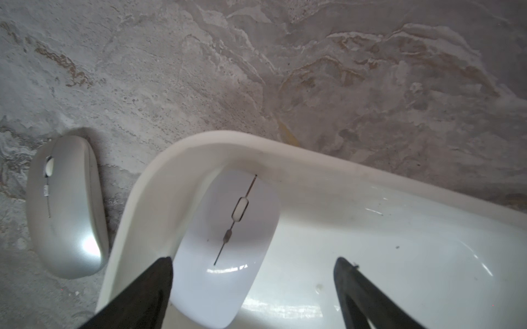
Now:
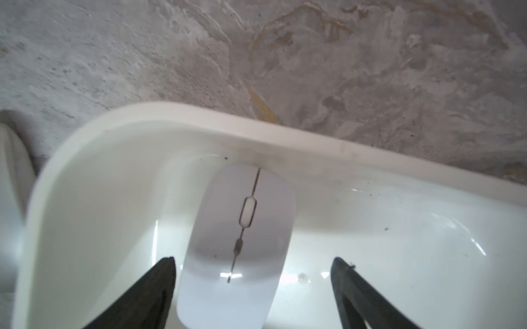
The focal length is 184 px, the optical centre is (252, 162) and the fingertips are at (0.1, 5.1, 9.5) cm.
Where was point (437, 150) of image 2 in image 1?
[441, 179]
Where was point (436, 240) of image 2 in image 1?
[446, 261]
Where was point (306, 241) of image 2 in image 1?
[322, 252]
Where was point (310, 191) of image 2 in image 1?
[327, 207]
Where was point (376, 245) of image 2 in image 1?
[389, 260]
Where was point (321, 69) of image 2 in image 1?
[338, 106]
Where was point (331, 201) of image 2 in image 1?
[346, 217]
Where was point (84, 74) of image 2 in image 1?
[147, 103]
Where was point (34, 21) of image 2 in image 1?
[116, 63]
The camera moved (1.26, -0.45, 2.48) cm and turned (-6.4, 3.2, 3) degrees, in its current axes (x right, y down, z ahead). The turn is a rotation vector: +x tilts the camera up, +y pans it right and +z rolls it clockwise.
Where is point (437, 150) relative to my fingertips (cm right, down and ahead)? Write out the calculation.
Match in image 1: (441, 179)
Lens distortion: small
With the camera's turn undone = (441, 179) rotated by (6.4, -3.2, -3) degrees = (421, 149)
Shift in x = 421 - 437 = -16 px
Pixels from centre = 421 - 252 = 169 px
Depth = (focal length × move right - pixels from centre × move ahead) / shift = (184 × 1.26 - 169 × 2.48) / (-16) = (231.84 - 419.12) / (-16) = -187.28 / (-16) = 11.7 cm
Right of the camera = (x - centre x) × depth / focal length = (437 - 252) × 11.7 / 184 = 11.8 cm
Down from the camera = (y - centre y) × depth / focal length = (150 - 162) × 11.7 / 184 = -0.8 cm
From the fingertips = (right, down, depth) - fingertips = (11.8, -0.8, 11.7) - (0.1, 5.1, 9.5) = (11.7, -5.9, 2.2) cm
Is that point where the fingertips would close? no
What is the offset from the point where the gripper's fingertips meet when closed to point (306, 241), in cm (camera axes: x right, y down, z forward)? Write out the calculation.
Match in image 1: (322, 252)
Lens distortion: small, but non-square pixels can throw off triangulation
Depth ≈ 12.8 cm
Right of the camera ≈ 3.7 cm
Down from the camera ≈ 5.2 cm
From the fingertips = (right, down, depth) - fingertips = (3.7, 5.2, 12.8) - (0.1, 5.1, 9.5) = (3.6, 0.1, 3.3) cm
Is that point where the fingertips would close? no
